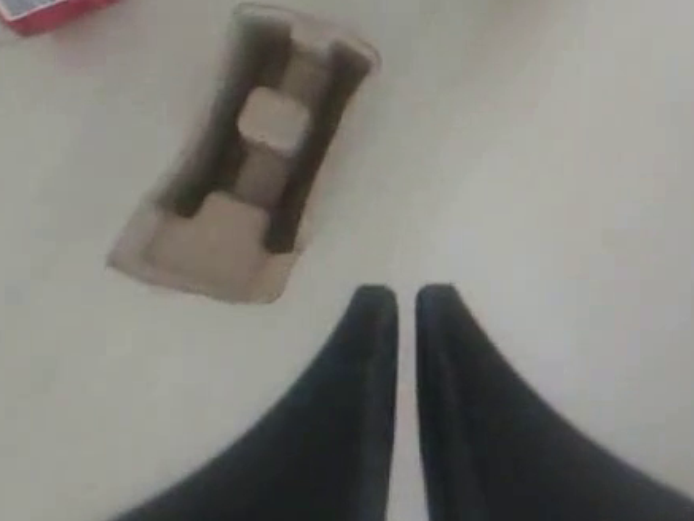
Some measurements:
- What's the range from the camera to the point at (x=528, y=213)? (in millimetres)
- 346mm from the camera.
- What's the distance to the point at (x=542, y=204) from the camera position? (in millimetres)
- Looks like 345mm.
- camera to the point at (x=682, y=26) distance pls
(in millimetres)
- Its depth is about 345mm.
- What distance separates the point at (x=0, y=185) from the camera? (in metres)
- Around 0.380m.
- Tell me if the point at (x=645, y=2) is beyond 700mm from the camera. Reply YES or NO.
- NO
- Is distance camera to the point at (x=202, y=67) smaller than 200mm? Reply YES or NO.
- NO
